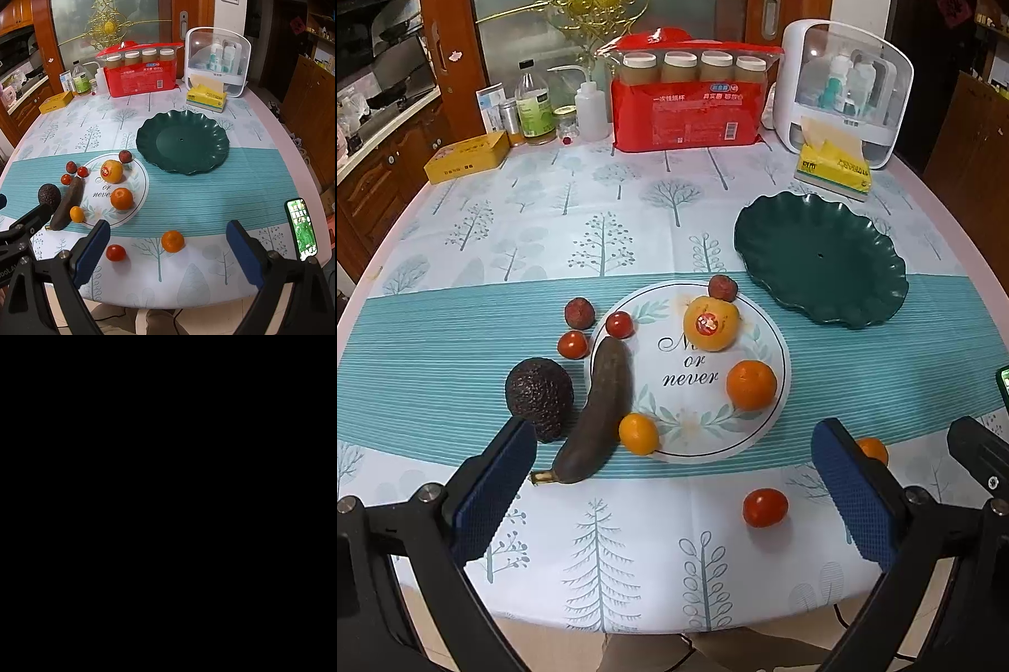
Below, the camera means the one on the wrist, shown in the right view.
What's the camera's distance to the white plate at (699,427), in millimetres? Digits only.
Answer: 288
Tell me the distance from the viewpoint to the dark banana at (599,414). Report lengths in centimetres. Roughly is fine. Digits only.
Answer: 26
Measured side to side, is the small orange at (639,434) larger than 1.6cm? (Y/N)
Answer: Y
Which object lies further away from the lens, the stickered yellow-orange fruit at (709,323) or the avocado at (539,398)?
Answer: stickered yellow-orange fruit
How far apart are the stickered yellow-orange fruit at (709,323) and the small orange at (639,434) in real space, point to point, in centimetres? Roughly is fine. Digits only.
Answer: 11
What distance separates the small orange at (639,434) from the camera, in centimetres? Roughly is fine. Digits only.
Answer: 26
